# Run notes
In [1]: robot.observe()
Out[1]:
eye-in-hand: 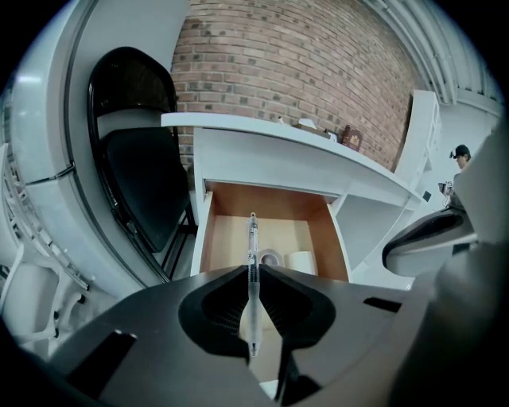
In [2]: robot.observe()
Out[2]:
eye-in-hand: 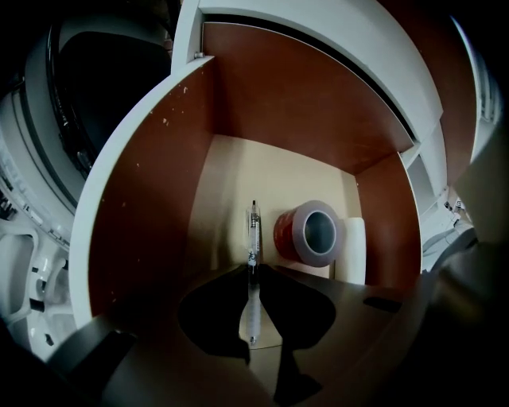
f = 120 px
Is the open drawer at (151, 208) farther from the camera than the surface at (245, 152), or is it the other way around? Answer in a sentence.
When the open drawer at (151, 208) and the surface at (245, 152) are compared by camera distance, the farther is the surface at (245, 152).

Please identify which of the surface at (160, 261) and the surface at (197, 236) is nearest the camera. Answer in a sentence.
Comparing the surface at (160, 261) with the surface at (197, 236), the nearer to the camera is the surface at (160, 261).

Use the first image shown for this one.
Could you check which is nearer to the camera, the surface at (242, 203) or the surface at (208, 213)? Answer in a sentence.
The surface at (242, 203) and the surface at (208, 213) differ in depth, and the closer of them is the surface at (208, 213).

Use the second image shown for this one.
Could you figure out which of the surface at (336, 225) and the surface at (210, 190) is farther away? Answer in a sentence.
Of the surface at (336, 225) and the surface at (210, 190), the more remote from the camera is the surface at (210, 190).

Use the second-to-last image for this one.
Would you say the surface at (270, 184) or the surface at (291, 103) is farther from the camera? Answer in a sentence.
Of the two, the surface at (270, 184) and the surface at (291, 103), the farther is the surface at (291, 103).

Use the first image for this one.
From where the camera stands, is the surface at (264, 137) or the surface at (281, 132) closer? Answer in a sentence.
Of the surface at (264, 137) and the surface at (281, 132), the lower depth value goes to the surface at (281, 132).

